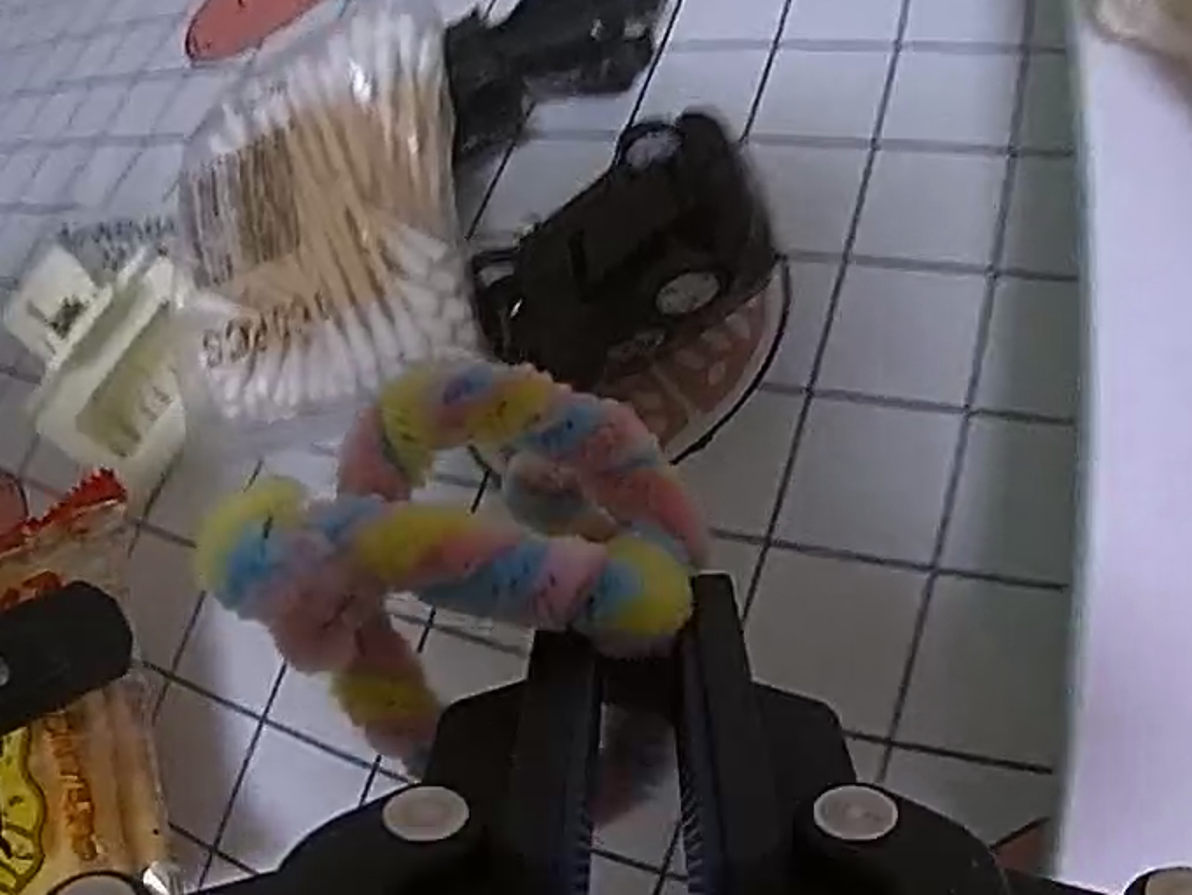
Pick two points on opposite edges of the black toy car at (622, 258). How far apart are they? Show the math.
True size ≈ 3.4 cm
Endpoints: (577, 193), (678, 340)
Size in the image = √((678 − 577)² + (340 − 193)²) = 178 px
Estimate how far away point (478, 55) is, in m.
0.241
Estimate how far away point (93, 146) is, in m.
0.345
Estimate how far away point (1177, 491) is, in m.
0.158
